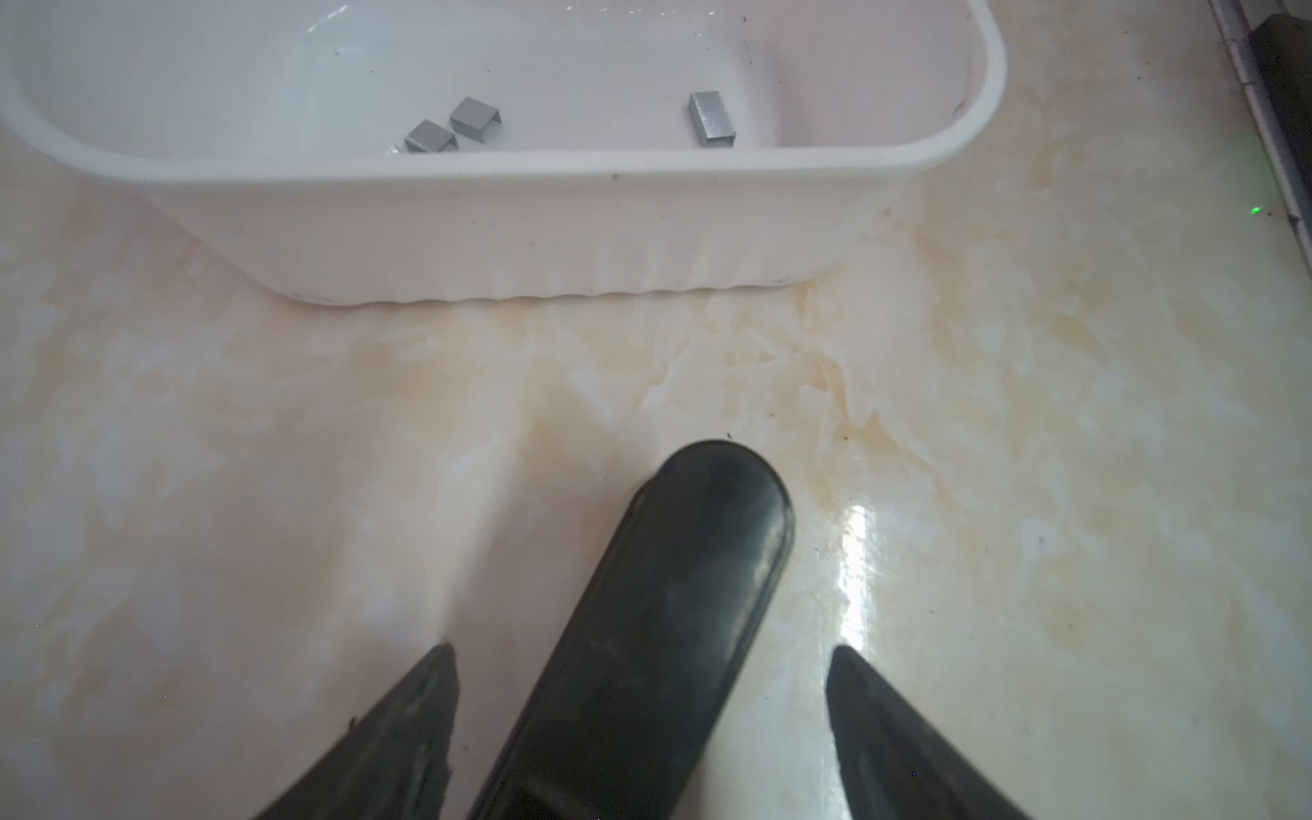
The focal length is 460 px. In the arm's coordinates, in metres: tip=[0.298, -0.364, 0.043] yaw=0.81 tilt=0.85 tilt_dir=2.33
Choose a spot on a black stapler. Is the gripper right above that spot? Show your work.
Black stapler: at (682, 605)
Spot straight below the gripper: (632, 669)
Error right in the picture ~ 0.012 m
Error up in the picture ~ 0.012 m
Picture right, in the arm's axes = (cos(yaw), sin(yaw)) = (cos(0.81), sin(0.81)) = (0.689, 0.724)
Picture up, in the arm's axes = (-sin(yaw), cos(yaw)) = (-0.724, 0.689)
Move = error right * picture right + error up * picture up = 0.012 * (0.689, 0.724) + 0.012 * (-0.724, 0.689) = (0.000, 0.017) m
Target = tip + move = (0.298, -0.364) + (0.000, 0.017) = (0.298, -0.347) m
Length of the move = sqrt(0.000**2 + 0.017**2) = 0.017 m
Lined up (within 0.02 m)? 0.017 < 0.02, so yes
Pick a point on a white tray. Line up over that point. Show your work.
White tray: at (568, 234)
Spot straight below the gripper: (632, 669)
Error right in the picture ~ -0.018 m
Error up in the picture ~ 0.097 m
Picture right, in the arm's axes = (cos(yaw), sin(yaw)) = (cos(0.81), sin(0.81)) = (0.689, 0.724)
Picture up, in the arm's axes = (-sin(yaw), cos(yaw)) = (-0.724, 0.689)
Move = error right * picture right + error up * picture up = -0.018 * (0.689, 0.724) + 0.097 * (-0.724, 0.689) = (-0.083, 0.054) m
Target = tip + move = (0.298, -0.364) + (-0.083, 0.054) = (0.215, -0.310) m
Length of the move = sqrt((-0.083)**2 + 0.054**2) = 0.099 m
Already lined up (within 0.02 m)? 0.099 >= 0.02, so no
